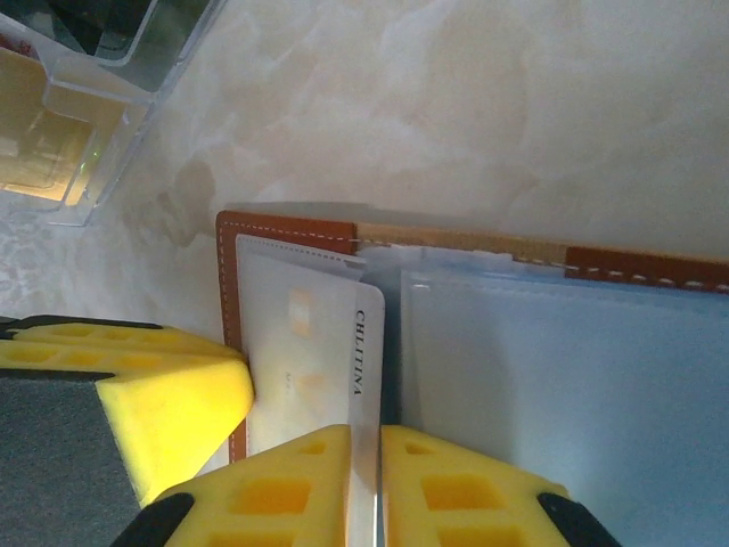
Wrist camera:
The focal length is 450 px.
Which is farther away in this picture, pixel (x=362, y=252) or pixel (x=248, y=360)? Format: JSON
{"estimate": "pixel (x=248, y=360)"}
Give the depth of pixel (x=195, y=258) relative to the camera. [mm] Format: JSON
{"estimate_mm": 152}
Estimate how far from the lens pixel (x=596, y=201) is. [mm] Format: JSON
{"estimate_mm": 68}
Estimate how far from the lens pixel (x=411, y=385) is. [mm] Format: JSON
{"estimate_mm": 91}
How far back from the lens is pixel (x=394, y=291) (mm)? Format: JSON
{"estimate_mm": 92}
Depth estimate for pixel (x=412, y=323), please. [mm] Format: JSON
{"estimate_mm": 89}
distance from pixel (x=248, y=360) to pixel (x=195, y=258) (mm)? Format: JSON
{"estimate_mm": 44}
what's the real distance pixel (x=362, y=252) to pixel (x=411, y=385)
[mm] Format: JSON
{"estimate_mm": 30}
